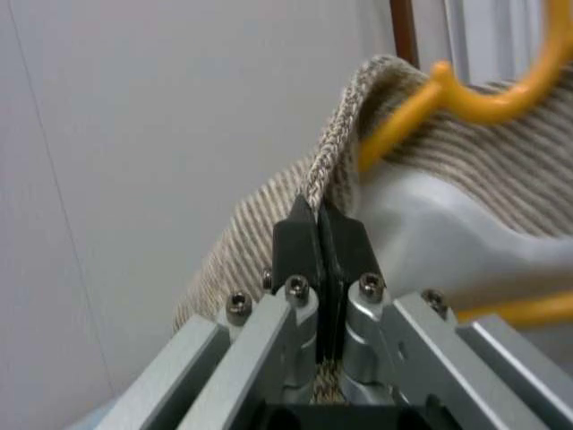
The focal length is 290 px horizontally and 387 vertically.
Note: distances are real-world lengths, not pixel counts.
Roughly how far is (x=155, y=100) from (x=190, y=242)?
0.688 ft

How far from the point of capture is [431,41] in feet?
3.257

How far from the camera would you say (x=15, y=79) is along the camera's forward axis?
0.438 meters

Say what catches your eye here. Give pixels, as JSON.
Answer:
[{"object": "hanger", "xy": [483, 99]}, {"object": "knit", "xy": [345, 144]}]

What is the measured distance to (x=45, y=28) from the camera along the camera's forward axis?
455 mm

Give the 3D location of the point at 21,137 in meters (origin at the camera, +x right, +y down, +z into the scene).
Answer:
(-0.399, -0.088, 0.442)

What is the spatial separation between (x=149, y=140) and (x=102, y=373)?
0.317m

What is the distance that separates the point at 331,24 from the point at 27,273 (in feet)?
2.470

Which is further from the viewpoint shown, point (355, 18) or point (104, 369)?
point (355, 18)

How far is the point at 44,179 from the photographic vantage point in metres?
0.457

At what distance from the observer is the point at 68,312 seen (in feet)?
1.555

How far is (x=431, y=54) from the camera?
39.23 inches

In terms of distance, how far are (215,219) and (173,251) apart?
95mm

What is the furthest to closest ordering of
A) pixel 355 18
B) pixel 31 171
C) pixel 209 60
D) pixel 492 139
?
pixel 355 18, pixel 209 60, pixel 31 171, pixel 492 139

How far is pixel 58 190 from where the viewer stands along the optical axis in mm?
467

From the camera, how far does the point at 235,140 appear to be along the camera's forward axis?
625mm

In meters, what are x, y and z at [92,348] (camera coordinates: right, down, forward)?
(-0.324, 0.170, 0.491)

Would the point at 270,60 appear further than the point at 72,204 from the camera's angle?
Yes
